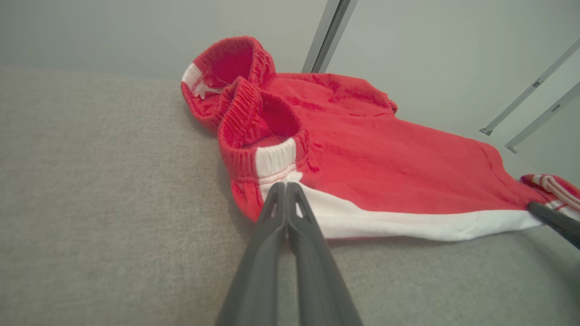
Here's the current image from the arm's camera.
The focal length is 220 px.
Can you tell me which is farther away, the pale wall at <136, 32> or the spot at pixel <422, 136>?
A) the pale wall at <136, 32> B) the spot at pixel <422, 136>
A
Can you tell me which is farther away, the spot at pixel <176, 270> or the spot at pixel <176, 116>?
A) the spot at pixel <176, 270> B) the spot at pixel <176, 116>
B
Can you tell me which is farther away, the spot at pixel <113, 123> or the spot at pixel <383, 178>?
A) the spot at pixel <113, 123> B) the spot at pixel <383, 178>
B
